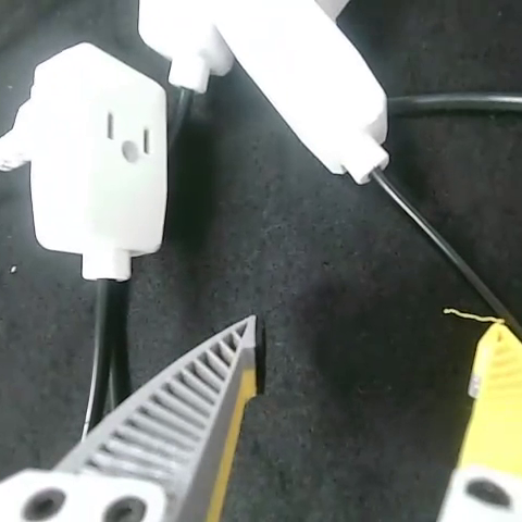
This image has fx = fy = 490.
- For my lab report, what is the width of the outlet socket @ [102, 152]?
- 5.1 cm, roughly.
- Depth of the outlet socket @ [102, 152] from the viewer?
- The outlet socket @ [102, 152] sits about 12.0 cm away.
